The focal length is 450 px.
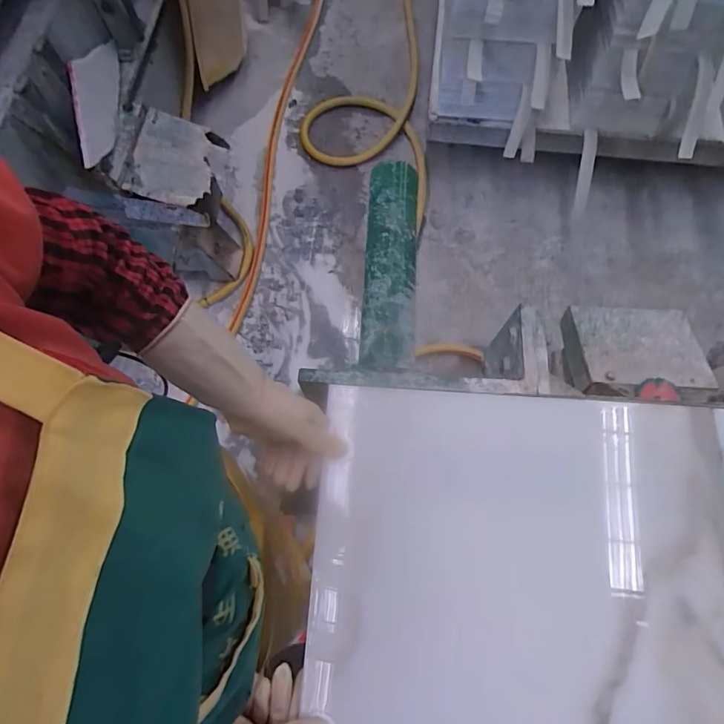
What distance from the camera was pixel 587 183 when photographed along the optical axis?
1.464 m

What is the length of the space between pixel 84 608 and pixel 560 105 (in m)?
1.567

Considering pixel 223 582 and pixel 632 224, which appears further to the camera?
pixel 632 224

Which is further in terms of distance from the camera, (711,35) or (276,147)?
(276,147)

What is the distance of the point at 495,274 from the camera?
1.439 meters

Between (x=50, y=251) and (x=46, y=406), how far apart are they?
6.12 inches

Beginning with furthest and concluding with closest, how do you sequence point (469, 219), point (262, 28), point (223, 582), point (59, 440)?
1. point (262, 28)
2. point (469, 219)
3. point (223, 582)
4. point (59, 440)

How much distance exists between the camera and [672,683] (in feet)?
1.466

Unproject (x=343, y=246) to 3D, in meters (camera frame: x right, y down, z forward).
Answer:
(-0.060, -0.378, 1.484)

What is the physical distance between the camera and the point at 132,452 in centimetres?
25.9

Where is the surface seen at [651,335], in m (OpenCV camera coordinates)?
(0.644, -0.059, 1.007)

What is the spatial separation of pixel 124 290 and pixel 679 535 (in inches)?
24.00

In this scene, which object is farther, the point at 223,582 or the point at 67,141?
the point at 67,141

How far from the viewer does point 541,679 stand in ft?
1.497

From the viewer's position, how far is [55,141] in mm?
976

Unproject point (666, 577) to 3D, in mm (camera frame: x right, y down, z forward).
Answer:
(320, 227, 476)

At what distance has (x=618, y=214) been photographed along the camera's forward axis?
1509mm

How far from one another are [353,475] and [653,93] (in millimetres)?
1344

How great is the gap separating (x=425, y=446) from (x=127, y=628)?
36.1cm

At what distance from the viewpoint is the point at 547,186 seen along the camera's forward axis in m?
1.474

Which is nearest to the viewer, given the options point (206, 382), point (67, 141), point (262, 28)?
point (206, 382)

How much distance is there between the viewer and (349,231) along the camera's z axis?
1.491 meters

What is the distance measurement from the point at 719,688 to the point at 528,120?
130.4cm
